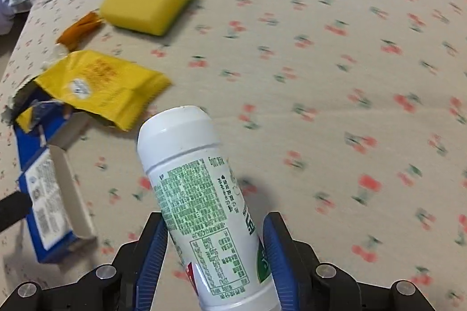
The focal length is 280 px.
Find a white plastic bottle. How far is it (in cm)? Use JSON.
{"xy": [213, 231], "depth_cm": 9.9}
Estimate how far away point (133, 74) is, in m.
0.21
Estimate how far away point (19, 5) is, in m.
0.46
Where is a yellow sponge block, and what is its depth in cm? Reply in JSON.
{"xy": [146, 2], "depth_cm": 21.5}
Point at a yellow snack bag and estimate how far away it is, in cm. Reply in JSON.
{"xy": [113, 88], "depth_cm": 21.2}
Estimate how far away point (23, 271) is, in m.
0.21
